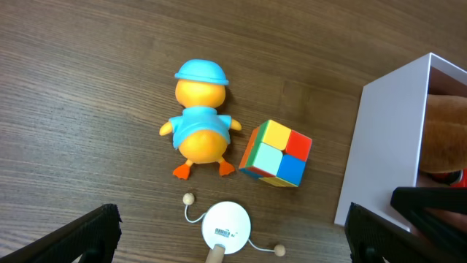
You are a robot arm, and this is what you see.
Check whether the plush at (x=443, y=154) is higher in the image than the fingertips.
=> Yes.
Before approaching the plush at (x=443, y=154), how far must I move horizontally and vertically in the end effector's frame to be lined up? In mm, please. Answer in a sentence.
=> The sideways and vertical offset from the gripper's axis to the plush at (x=443, y=154) is 231 mm right and 63 mm down.
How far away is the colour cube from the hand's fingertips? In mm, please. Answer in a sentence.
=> Distance from the claw tips to the colour cube is estimated at 132 mm.
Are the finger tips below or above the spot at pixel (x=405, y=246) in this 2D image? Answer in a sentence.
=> The finger tips appear above the spot at pixel (x=405, y=246) in the 2D image.
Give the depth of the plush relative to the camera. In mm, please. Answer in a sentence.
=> The photo places the plush at a depth of 257 mm.
